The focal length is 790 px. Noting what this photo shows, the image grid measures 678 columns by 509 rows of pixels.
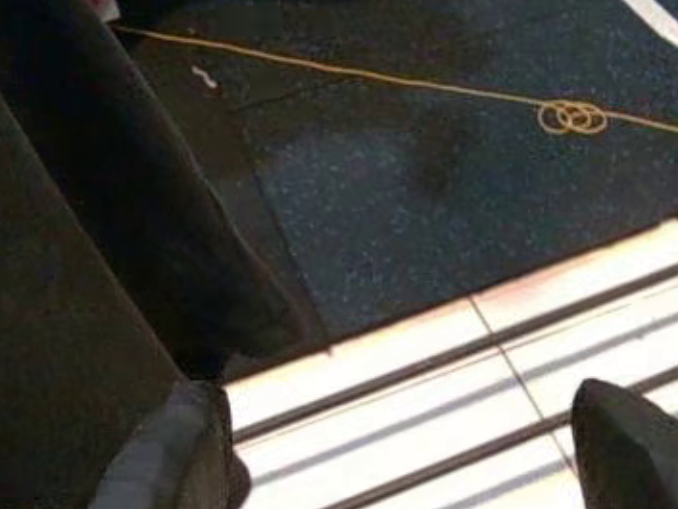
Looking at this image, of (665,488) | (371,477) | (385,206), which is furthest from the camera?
(385,206)

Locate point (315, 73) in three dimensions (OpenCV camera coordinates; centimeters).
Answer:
(-3.4, -26.4, 117.9)

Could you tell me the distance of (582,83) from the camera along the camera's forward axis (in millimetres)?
1123

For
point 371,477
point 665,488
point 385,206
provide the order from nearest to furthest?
1. point 665,488
2. point 371,477
3. point 385,206

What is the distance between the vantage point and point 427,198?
1.013 meters

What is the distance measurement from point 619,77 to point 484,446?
604mm

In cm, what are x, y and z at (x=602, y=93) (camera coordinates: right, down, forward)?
(36.8, -22.4, 110.8)

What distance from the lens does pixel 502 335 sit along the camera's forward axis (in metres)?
0.912

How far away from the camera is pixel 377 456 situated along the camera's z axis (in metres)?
0.823

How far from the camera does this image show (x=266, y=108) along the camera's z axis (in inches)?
44.93

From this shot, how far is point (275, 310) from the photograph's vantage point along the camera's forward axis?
410 mm

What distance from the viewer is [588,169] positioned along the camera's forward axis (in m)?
1.021

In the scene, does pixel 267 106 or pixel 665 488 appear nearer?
pixel 665 488

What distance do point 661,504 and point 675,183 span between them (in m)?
1.008

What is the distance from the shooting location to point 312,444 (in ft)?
2.747

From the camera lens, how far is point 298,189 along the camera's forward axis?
103.8cm

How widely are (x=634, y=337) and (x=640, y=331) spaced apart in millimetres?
11

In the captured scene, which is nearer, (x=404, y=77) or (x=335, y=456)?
(x=335, y=456)

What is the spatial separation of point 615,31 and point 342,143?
1.506 ft

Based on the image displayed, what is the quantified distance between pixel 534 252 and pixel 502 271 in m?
0.050

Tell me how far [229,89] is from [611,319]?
63.5 cm

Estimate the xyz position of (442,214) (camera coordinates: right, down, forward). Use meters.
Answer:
(0.131, -0.049, 0.995)
